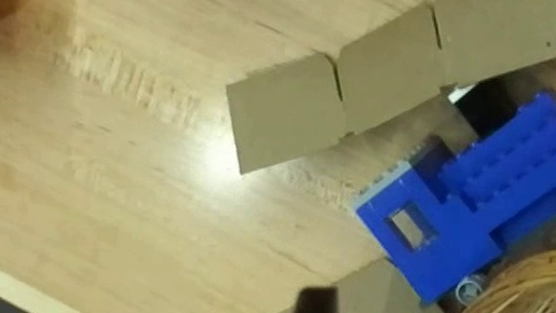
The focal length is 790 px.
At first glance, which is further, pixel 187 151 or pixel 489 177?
pixel 187 151

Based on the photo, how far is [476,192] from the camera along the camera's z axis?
0.305 metres

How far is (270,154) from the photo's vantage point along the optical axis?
1.149ft

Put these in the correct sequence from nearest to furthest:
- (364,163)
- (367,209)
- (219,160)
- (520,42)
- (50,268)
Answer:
(520,42) → (367,209) → (364,163) → (219,160) → (50,268)

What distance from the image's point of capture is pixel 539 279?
0.271 meters

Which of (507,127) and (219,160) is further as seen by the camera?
(219,160)

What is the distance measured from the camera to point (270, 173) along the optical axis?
38.9cm

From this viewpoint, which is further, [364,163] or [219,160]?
[219,160]

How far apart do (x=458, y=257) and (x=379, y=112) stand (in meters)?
0.069

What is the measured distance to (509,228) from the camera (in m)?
0.301

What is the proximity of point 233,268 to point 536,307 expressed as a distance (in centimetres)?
15.9

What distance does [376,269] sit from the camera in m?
0.380

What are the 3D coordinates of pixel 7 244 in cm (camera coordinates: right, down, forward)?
(-14.8, 5.0, 46.9)

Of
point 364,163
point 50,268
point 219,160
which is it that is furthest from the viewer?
point 50,268

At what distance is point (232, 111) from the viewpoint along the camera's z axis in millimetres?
367

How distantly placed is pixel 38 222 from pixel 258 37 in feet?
0.566

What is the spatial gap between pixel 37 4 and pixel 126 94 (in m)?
0.059

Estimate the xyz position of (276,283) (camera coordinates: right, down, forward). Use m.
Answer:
(0.000, 0.065, 0.407)

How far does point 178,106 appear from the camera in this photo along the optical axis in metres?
0.398

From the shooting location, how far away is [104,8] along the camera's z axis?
1.304 ft

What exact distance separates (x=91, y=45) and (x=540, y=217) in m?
0.232

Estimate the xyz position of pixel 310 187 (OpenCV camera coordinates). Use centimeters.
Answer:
(1.6, 1.5, 38.3)

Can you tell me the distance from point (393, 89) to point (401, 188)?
0.142 feet
